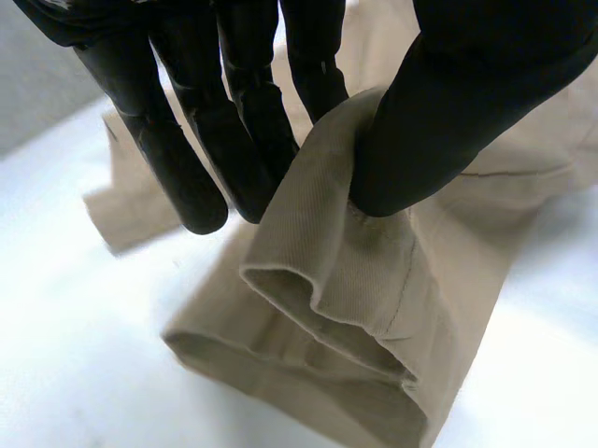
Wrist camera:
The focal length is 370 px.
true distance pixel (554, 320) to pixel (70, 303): 33.3 centimetres.
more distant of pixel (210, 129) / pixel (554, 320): Pixel (554, 320).
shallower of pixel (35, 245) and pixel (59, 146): Pixel (35, 245).
